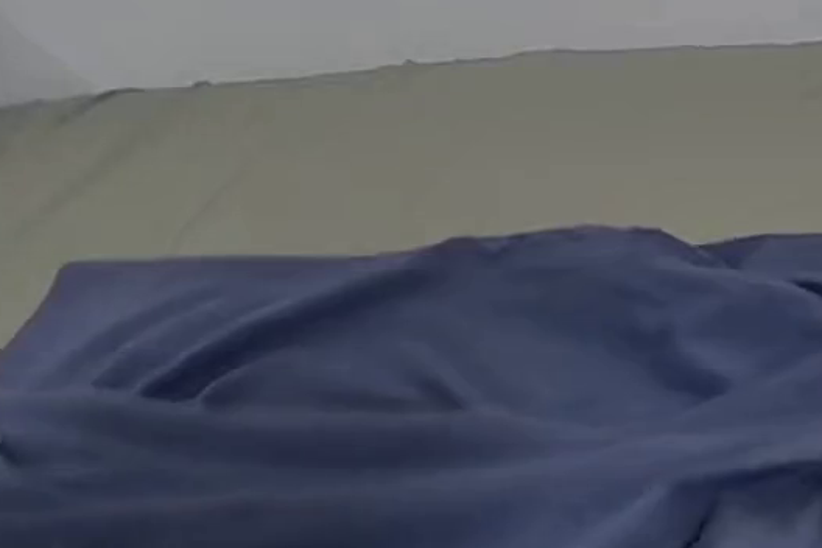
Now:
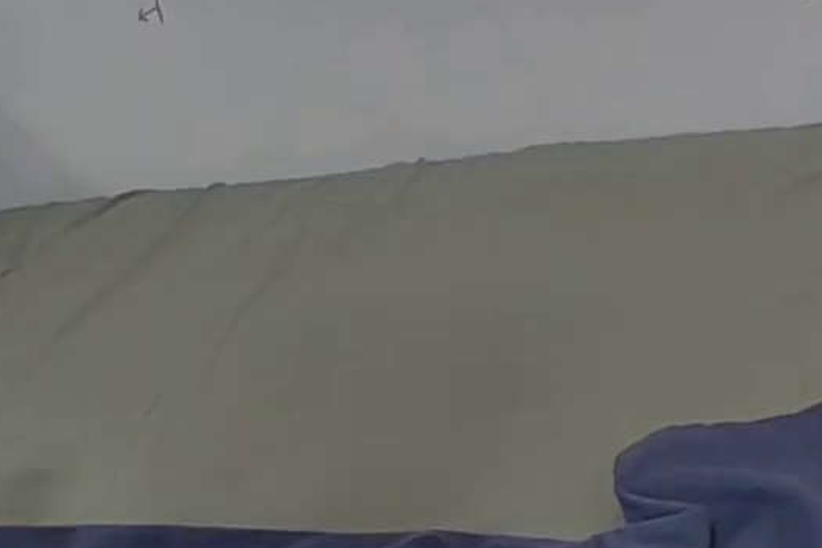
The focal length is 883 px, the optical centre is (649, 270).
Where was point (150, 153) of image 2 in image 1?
[140, 52]
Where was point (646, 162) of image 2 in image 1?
[638, 71]
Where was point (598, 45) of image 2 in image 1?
out of view
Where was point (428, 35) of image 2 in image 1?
out of view
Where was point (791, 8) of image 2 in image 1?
out of view
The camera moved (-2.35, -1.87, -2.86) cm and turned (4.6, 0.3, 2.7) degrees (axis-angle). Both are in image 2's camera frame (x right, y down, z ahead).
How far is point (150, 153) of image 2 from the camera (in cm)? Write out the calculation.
Same point in image 1: (140, 52)
Lens distortion: too large to triangulate
Estimated depth: about 128.4 cm
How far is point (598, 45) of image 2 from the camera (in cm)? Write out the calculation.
Same point in image 1: out of view, so can't triangulate
Estimated depth: about 118.6 cm
